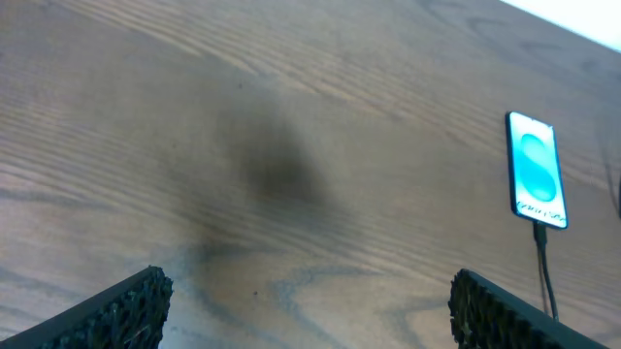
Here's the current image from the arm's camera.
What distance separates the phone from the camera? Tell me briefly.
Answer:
Estimated at 39.0cm.
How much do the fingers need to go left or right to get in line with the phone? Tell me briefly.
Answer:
28.1cm to the right, approximately.
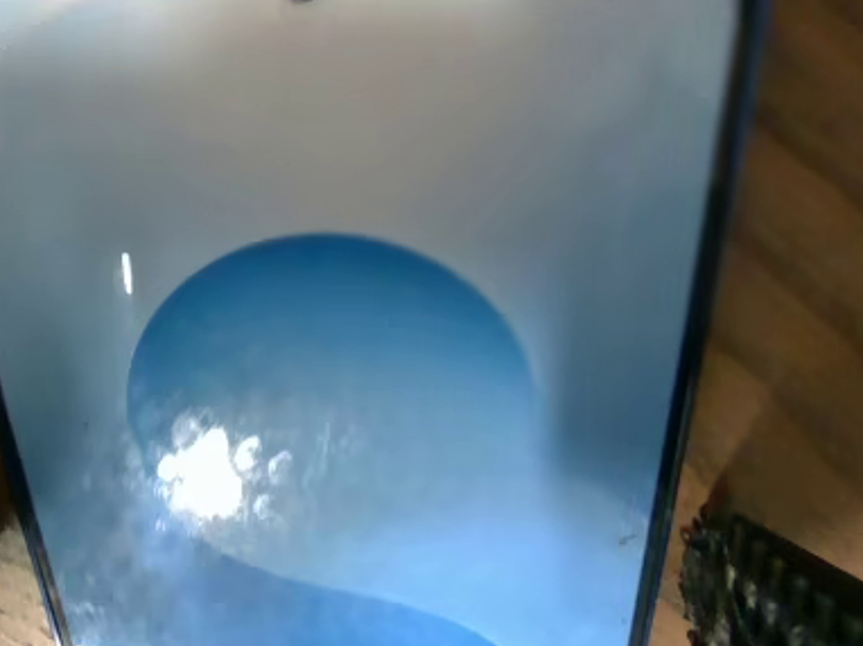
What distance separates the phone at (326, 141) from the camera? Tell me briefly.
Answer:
Estimated at 7.5cm.
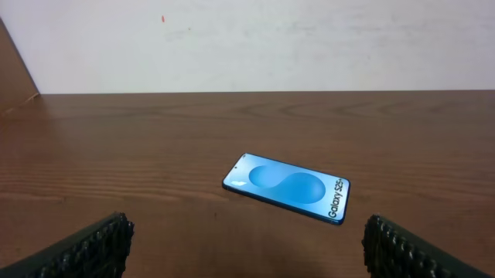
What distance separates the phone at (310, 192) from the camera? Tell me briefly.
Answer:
Estimated at 31.6cm.
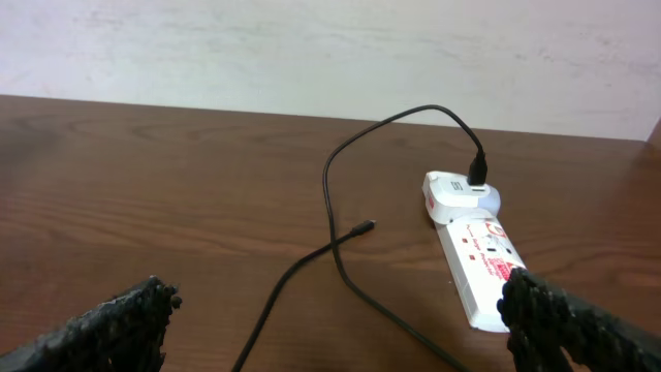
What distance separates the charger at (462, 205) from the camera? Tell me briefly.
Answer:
Estimated at 35.3cm.
